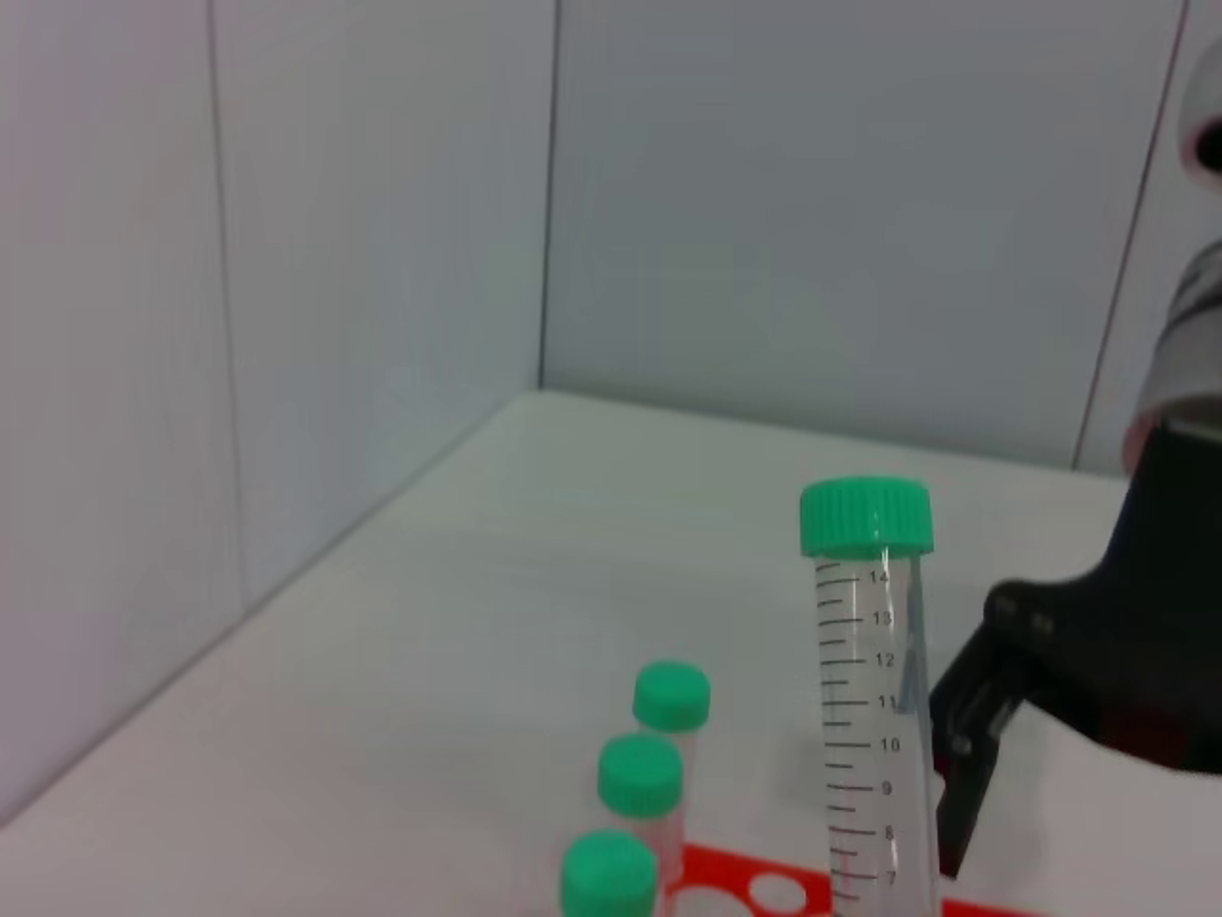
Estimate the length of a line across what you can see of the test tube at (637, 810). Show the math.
Actual size ≈ 1.8 cm
Endpoints: (610, 810), (680, 810)
Size in pixels = 680 − 610 = 70 px
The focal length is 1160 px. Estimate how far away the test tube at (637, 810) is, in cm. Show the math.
Distance from the camera = focal length × actual size ÷ size in pixels = 1160 × 1.8 ÷ 70 = 29.8 cm
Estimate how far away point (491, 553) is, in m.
0.618
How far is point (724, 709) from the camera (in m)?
0.505
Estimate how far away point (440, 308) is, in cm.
68.0
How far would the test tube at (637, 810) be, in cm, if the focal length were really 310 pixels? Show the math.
Distance from the camera = focal length × actual size ÷ size in pixels = 310 × 1.8 ÷ 70 = 8.0 cm
